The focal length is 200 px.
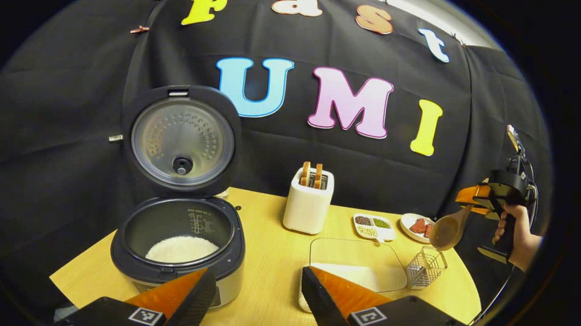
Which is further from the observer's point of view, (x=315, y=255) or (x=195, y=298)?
(x=315, y=255)

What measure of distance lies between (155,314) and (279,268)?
400mm

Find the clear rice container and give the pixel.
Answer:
(354, 263)

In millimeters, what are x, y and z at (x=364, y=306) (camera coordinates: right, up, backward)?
(45, -84, -72)

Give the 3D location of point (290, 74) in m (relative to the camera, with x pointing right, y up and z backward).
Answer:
(0.015, 0.409, -0.721)

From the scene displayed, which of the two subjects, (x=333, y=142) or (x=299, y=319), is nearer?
(x=299, y=319)

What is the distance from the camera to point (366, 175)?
791mm

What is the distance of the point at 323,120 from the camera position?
2.488 feet

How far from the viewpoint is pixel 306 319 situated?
0.826 ft

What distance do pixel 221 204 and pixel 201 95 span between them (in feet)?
0.816

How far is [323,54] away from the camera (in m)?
0.693

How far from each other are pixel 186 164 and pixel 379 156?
2.359ft

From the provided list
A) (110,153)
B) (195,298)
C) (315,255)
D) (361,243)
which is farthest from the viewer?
(110,153)

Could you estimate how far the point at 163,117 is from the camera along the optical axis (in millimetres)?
287

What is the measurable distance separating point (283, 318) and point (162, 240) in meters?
0.315

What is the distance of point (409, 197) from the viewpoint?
0.804 meters

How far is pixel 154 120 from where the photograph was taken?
0.927 feet

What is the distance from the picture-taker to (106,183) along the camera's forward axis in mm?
605
